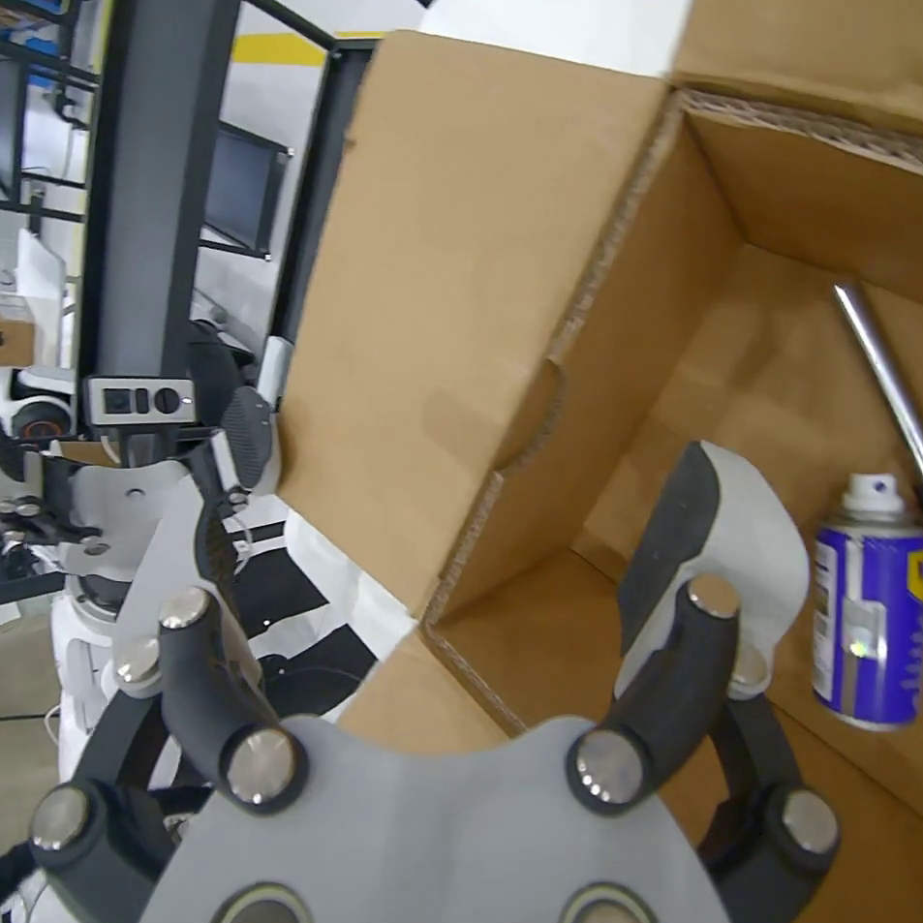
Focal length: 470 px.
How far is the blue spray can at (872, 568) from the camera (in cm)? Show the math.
Real size ≈ 11.9 cm
Opposite edges: (859, 726), (880, 474)
Size in the image = sqrt((880 - 859)^2 + (726 - 474)^2) = 253 px
Distance = focal length * real size / size in the image = 470 * 11.9 / 253 = 22.1 cm
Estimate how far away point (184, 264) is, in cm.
47.9
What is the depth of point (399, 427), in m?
0.21
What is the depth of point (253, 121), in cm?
173.6
